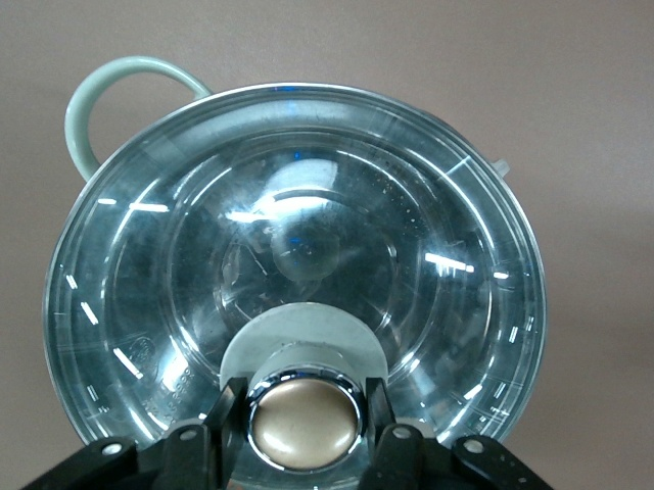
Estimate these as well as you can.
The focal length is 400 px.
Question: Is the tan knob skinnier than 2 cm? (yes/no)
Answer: No.

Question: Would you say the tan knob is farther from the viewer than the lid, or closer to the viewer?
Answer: Closer.

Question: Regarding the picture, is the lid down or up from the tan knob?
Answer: Up.

